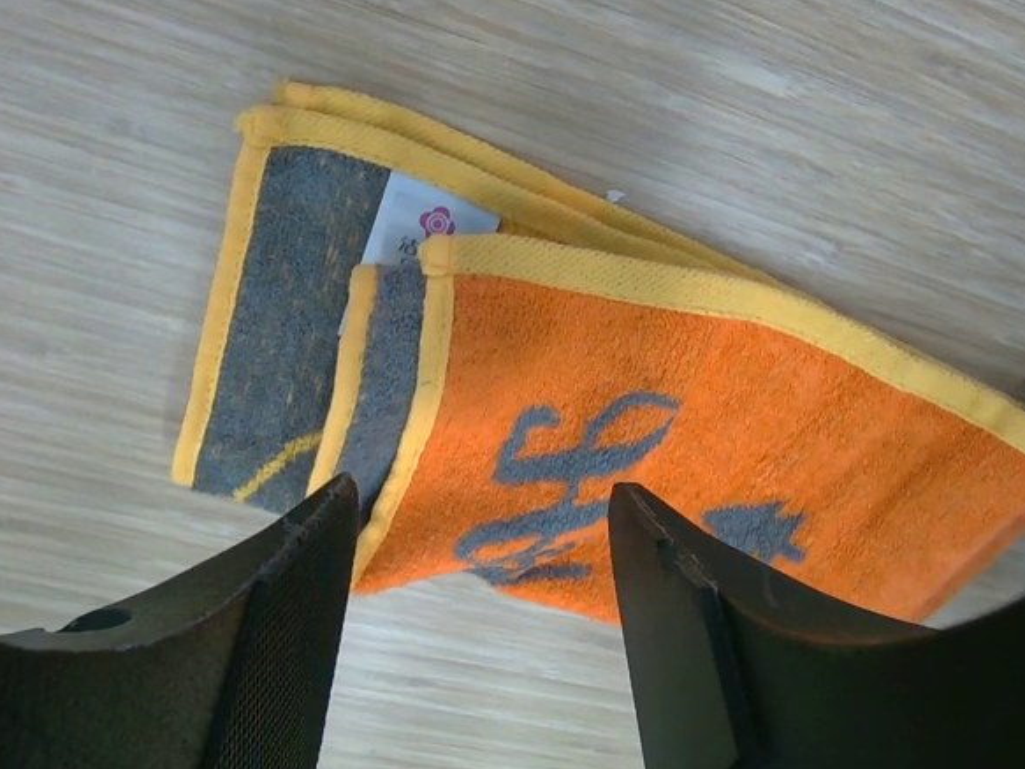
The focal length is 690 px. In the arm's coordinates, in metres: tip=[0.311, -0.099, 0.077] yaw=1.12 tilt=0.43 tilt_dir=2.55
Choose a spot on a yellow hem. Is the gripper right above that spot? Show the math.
Yellow hem: pixel (254, 157)
Spot straight below the gripper: (479, 407)
Error right in the picture ≈ -0.055 m
Error up in the picture ≈ 0.063 m
Picture right, in the arm's axes = (cos(yaw), sin(yaw)) = (cos(1.12), sin(1.12)) = (0.436, 0.900)
Picture up, in the arm's axes = (-sin(yaw), cos(yaw)) = (-0.900, 0.436)
Move = error right × picture right + error up × picture up = -0.055 × (0.436, 0.900) + 0.063 × (-0.900, 0.436) = (-0.081, -0.022) m
New position = tip + move = (0.311, -0.099) + (-0.081, -0.022) = (0.230, -0.121) m
Distance to move = √((-0.081)² + (-0.022)²) = 0.084 m
Lined up (within 0.02 m)? 0.084 ≥ 0.02, so no
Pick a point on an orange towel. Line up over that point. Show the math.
Orange towel: pixel (579, 370)
Spot straight below the gripper: (479, 407)
Error right in the picture ≈ 0.027 m
Error up in the picture ≈ 0.009 m
Picture right, in the arm's axes = (cos(yaw), sin(yaw)) = (cos(1.12), sin(1.12)) = (0.436, 0.900)
Picture up, in the arm's axes = (-sin(yaw), cos(yaw)) = (-0.900, 0.436)
Move = error right × picture right + error up × picture up = 0.027 × (0.436, 0.900) + 0.009 × (-0.900, 0.436) = (0.004, 0.028) m
New position = tip + move = (0.311, -0.099) + (0.004, 0.028) = (0.315, -0.071) m
Distance to move = √(0.004² + 0.028²) = 0.028 m
Already lined up (within 0.02 m)? 0.028 ≥ 0.02, so no
